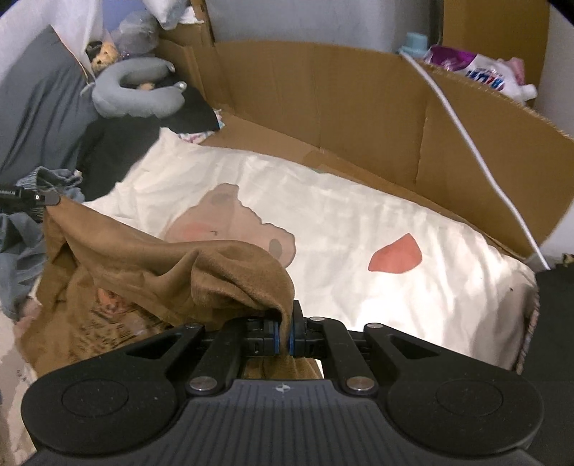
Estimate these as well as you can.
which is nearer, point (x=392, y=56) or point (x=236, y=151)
point (x=392, y=56)
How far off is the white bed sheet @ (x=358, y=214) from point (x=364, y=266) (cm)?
9.0 cm
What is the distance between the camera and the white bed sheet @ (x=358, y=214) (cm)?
37.9 cm
